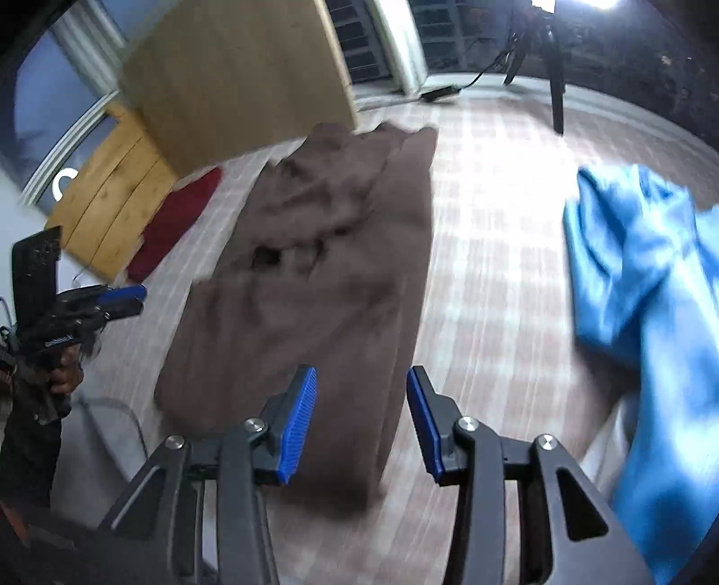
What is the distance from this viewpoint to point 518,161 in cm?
23.9

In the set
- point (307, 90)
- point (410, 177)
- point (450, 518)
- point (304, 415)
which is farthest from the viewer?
point (307, 90)

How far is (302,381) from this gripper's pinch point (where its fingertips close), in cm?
3.5

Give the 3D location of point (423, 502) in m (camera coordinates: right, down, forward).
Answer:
(0.043, 0.138, 0.148)

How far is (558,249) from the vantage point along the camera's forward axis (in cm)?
19.3

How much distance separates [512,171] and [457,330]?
0.19 metres

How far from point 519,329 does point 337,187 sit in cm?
22.4

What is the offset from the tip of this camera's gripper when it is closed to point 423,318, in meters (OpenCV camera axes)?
(0.049, -0.023, 0.082)

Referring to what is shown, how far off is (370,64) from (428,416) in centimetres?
59.6

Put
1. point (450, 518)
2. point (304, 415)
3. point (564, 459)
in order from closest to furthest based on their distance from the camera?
point (564, 459), point (304, 415), point (450, 518)

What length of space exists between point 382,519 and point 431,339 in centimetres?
14.1

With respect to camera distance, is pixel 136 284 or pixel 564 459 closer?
pixel 564 459

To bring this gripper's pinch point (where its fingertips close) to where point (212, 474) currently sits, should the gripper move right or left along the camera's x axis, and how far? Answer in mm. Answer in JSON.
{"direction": "left", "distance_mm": 43}

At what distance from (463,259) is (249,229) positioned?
224mm

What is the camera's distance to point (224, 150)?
483 mm

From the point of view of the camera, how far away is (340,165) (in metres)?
0.29

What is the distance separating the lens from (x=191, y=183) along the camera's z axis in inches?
18.50

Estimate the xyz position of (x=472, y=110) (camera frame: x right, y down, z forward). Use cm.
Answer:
(16.4, -27.9, 30.8)

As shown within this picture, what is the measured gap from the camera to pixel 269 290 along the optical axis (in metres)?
0.22

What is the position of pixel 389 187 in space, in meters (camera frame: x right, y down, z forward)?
(0.028, -0.108, 0.248)

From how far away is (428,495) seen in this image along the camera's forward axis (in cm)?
15.0

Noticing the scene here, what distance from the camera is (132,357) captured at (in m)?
0.31

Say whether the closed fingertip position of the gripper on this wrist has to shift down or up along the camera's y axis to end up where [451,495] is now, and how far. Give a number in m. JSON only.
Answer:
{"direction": "down", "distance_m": 0.094}

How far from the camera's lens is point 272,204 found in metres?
0.29

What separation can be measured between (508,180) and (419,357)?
0.21 metres

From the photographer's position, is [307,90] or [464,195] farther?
[307,90]
